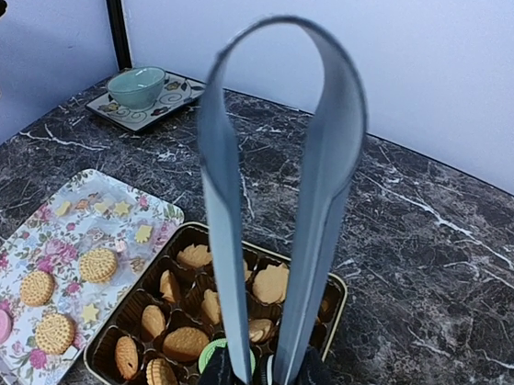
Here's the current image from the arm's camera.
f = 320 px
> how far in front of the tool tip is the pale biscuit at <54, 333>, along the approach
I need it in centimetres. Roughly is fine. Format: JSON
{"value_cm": 11}
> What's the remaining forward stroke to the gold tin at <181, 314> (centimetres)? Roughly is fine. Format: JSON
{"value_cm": 13}
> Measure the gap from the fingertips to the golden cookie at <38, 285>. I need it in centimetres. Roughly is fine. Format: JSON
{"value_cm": 34}
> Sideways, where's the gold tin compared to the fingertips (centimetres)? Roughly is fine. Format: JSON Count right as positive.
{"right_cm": -7}
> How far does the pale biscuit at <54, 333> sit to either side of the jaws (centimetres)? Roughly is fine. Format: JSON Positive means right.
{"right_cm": -22}
